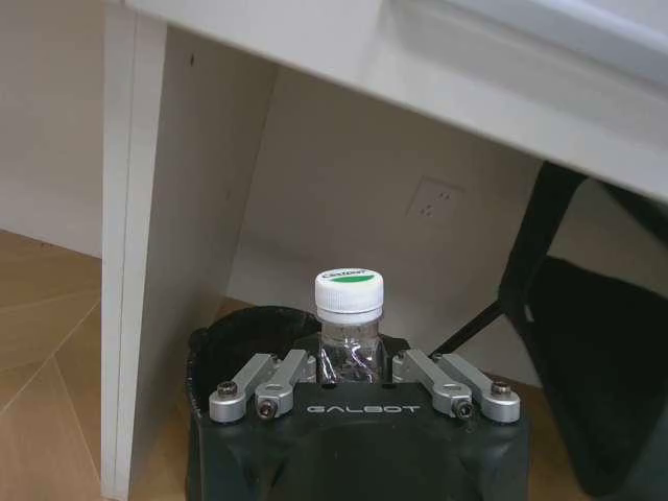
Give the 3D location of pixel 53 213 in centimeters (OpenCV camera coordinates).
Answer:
(-60.5, -9.0, 89.3)

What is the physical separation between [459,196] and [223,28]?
0.640 metres

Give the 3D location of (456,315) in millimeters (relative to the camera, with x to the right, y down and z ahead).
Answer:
(288, 139, 921)

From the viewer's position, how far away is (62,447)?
0.597 metres

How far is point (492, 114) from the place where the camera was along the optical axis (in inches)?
9.53

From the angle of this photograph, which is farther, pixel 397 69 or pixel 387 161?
pixel 387 161

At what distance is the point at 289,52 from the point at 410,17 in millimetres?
68

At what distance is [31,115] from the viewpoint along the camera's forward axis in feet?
2.558

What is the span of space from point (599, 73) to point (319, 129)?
55.6 cm

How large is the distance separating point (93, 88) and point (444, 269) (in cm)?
76.7

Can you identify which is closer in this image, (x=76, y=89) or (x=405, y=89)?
(x=405, y=89)

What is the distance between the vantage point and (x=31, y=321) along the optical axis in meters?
0.740

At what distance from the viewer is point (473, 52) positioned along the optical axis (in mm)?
225

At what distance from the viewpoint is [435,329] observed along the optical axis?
94.1 cm

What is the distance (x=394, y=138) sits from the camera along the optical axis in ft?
2.426

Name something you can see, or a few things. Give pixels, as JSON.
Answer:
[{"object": "clear white-capped bottle", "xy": [350, 314]}]

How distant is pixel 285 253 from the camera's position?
2.874 ft
